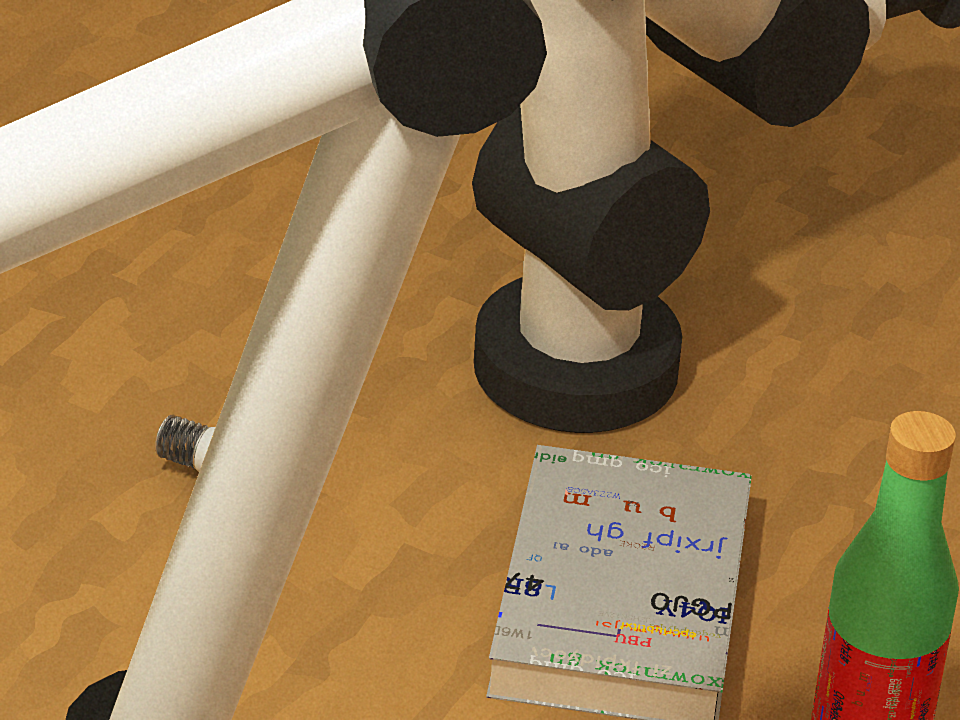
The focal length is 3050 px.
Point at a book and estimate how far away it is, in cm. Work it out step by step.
Location: (621, 587)
Edge pixels: (508, 571), (734, 602)
Apparent size = sqrt((734 - 508)**2 + (602 - 571)**2) = 228 px
Physical size ~ 12.1 cm
Depth = focal length * physical size / apparent size = 3050 * 12.1 / 228 = 161.9 cm
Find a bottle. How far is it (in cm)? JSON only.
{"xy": [894, 589], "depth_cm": 144.1}
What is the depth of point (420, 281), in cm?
187.6
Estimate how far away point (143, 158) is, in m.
1.126
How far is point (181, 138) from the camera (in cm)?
112.4
